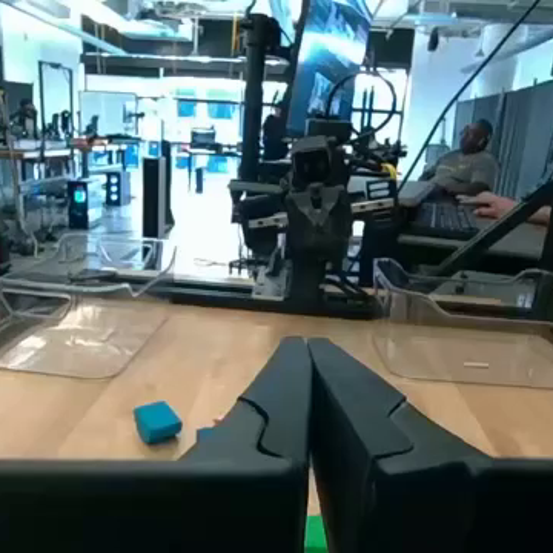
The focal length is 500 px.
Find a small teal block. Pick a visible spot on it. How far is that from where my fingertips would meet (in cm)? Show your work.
Where the fingertips would meet: at (305, 369), depth ≈ 11.0 cm
Small teal block: at (157, 421), depth ≈ 42.4 cm
Forward = object depth - fingertip depth = 42.4 - 11.0 = 31.4 cm
Right of the fingertips ≈ -9.7 cm
Down from the fingertips ≈ 10.0 cm
Total distance = sqrt(forward^2 + right^2 + down^2) = sqrt(31.4^2 + (-9.7)^2 + 10.0^2) = 34.4 cm
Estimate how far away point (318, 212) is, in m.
0.566
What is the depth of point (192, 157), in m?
4.508
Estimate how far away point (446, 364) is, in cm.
60.5
